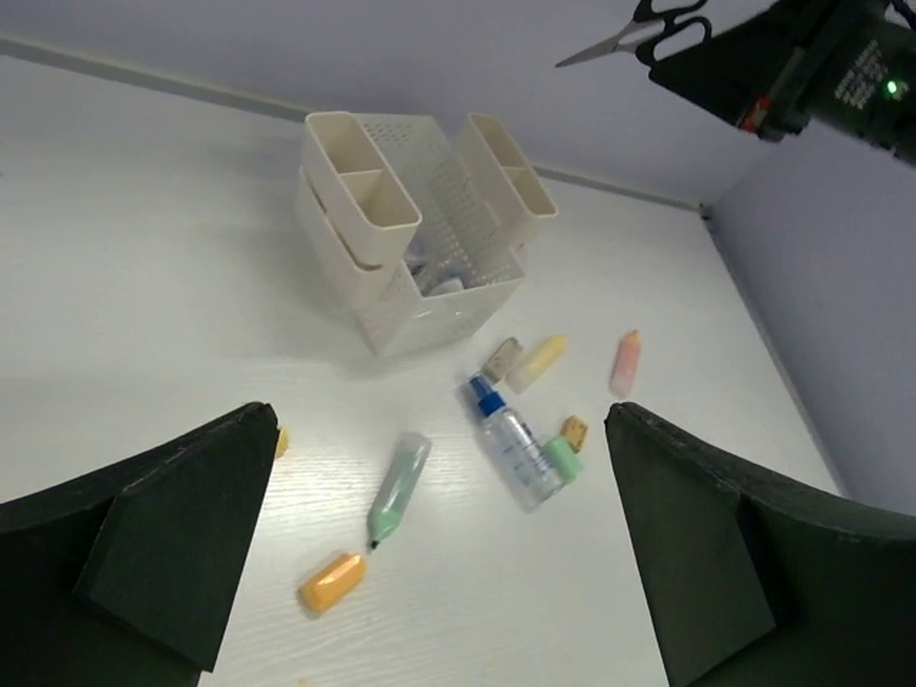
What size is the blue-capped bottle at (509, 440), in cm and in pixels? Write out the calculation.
Actual size ≈ 12.8 cm
Edges: (470, 379), (546, 499)
Size in the image = sqrt((546 - 470)^2 + (499 - 379)^2) = 142 px
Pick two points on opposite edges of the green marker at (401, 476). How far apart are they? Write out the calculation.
Actual size ≈ 10.4 cm
Edges: (371, 548), (420, 433)
Size in the image = sqrt((420 - 371)^2 + (548 - 433)^2) = 125 px
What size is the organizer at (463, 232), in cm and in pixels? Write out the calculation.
Actual size ≈ 22.7 cm
Edges: (335, 114), (473, 331)
Size in the image = sqrt((473 - 335)^2 + (331 - 114)^2) = 257 px
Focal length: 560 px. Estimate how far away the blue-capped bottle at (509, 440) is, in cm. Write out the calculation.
Distance from the camera = focal length * actual size / size in the image = 560 * 12.8 / 142 = 50.5 cm
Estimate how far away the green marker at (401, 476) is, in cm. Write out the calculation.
Distance from the camera = focal length * actual size / size in the image = 560 * 10.4 / 125 = 46.6 cm
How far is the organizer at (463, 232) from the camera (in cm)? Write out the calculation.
Distance from the camera = focal length * actual size / size in the image = 560 * 22.7 / 257 = 49.5 cm
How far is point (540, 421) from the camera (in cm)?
56.0
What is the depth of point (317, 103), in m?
0.650
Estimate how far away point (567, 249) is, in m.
0.723
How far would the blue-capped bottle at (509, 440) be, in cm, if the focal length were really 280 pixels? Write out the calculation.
Distance from the camera = focal length * actual size / size in the image = 280 * 12.8 / 142 = 25.2 cm
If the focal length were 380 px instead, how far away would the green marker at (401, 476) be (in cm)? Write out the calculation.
Distance from the camera = focal length * actual size / size in the image = 380 * 10.4 / 125 = 31.6 cm
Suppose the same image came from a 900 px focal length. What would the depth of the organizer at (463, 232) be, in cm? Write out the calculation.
Distance from the camera = focal length * actual size / size in the image = 900 * 22.7 / 257 = 79.5 cm
